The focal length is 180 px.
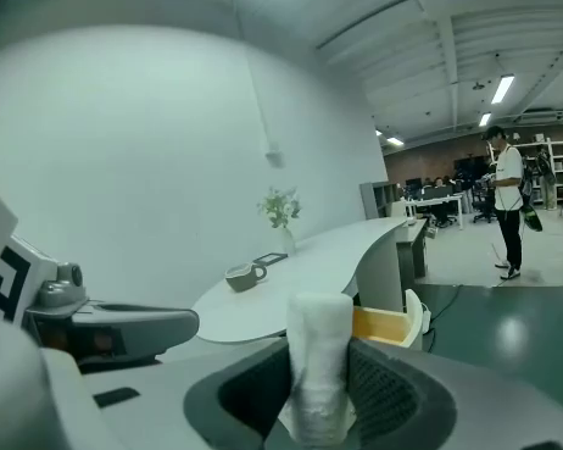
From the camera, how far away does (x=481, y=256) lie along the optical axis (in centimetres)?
128.5

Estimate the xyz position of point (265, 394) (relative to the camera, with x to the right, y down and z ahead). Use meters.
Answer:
(-0.012, 0.077, 0.065)

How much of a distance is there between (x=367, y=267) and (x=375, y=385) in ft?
2.56

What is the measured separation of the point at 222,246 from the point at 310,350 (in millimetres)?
714

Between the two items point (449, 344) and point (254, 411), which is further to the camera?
point (449, 344)

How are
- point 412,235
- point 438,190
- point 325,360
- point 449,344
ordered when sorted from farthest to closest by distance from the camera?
1. point 438,190
2. point 412,235
3. point 449,344
4. point 325,360

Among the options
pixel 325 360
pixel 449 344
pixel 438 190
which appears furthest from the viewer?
pixel 438 190

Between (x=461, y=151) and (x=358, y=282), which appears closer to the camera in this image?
(x=358, y=282)

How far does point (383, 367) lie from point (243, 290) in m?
0.44

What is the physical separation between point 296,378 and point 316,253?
533 mm

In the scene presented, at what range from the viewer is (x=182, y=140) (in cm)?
69.0

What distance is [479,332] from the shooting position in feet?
1.66

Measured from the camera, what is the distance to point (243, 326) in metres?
0.28

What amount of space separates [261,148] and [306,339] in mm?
941

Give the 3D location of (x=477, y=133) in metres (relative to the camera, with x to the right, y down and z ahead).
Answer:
(3.712, -2.049, 2.252)

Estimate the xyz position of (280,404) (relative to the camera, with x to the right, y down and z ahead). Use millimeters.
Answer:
(-5, 96, 73)

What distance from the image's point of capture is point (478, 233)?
1.79m

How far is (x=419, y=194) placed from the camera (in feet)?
8.70

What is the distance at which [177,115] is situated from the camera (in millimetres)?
681

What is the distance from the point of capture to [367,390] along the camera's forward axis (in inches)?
2.28

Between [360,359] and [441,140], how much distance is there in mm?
4581

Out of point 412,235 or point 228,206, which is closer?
point 228,206

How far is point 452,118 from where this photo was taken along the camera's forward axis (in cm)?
234.3
